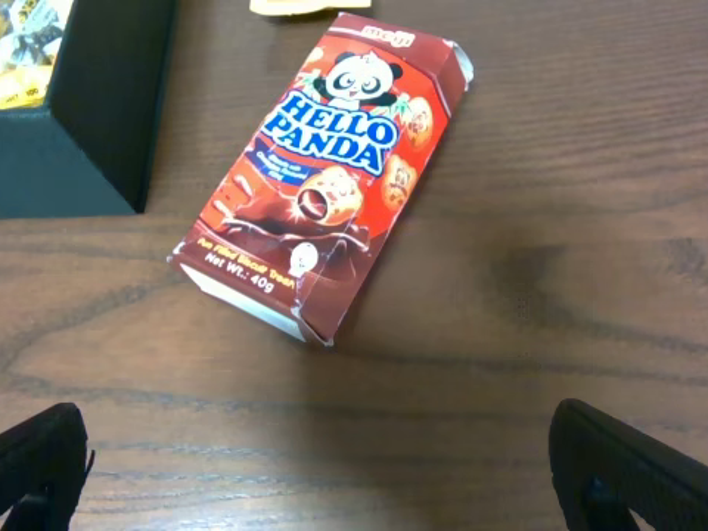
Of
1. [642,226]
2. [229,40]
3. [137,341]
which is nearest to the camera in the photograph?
[137,341]

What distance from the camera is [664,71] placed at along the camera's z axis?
0.858 feet

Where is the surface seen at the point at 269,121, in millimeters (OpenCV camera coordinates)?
(-36, -61, 201)

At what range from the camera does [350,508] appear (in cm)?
18.2

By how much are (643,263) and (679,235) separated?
0.023 meters

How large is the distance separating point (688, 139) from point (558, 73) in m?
0.069

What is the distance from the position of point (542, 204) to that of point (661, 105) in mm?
87

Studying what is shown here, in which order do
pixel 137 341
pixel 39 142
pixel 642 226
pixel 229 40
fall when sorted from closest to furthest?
pixel 39 142, pixel 137 341, pixel 642 226, pixel 229 40

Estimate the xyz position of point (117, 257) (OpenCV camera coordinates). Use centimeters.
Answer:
(-11.4, -0.4, 22.0)

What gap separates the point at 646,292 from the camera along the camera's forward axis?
0.708 ft

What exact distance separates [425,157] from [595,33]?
14.4 cm

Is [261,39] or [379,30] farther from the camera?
[261,39]

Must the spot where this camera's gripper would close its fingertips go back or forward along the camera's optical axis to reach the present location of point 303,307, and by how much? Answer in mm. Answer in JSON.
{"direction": "forward", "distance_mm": 75}

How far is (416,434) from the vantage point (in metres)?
0.193

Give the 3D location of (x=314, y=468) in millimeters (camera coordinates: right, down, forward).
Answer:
(-16, 80, 188)

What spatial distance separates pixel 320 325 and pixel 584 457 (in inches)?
4.16

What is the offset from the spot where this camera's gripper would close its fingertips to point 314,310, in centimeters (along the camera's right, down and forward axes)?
(-0.5, -1.8, 7.8)

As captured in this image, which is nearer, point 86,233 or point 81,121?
point 81,121

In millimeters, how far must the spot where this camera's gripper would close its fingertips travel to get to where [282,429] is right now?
105

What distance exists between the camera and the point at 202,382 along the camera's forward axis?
199 millimetres

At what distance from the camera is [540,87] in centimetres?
25.8

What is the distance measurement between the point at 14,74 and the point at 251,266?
5.71 inches

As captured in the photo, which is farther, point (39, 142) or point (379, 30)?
point (379, 30)

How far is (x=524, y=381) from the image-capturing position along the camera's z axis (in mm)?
201

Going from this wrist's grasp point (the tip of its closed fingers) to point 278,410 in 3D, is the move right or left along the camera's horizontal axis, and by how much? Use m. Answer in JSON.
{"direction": "left", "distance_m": 0.022}

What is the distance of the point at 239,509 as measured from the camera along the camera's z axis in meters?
0.181

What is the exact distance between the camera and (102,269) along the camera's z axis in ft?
0.713
